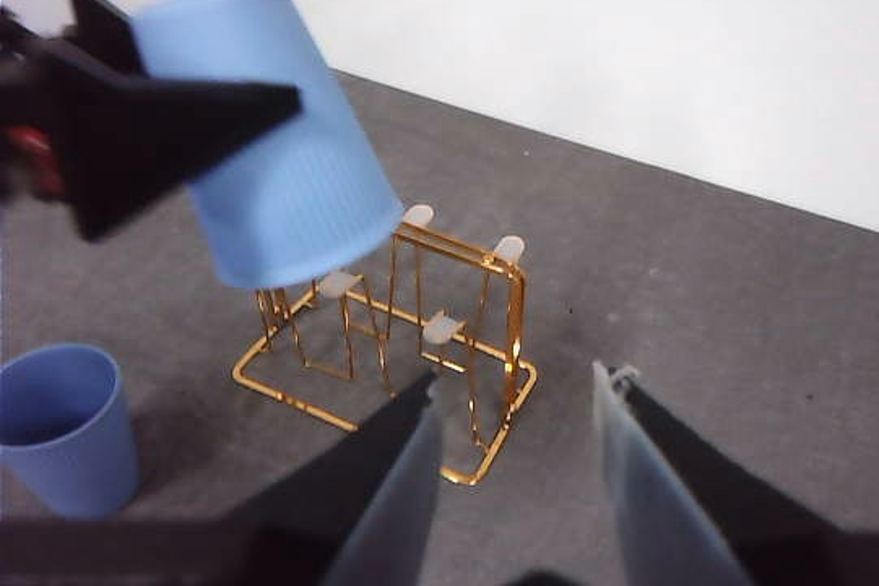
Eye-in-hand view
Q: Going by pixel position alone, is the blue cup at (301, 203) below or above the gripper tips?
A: Above.
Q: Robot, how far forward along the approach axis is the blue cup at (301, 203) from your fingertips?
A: About 6.1 inches.
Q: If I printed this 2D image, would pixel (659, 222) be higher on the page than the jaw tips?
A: Yep.
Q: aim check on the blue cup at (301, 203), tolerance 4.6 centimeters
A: Nope.
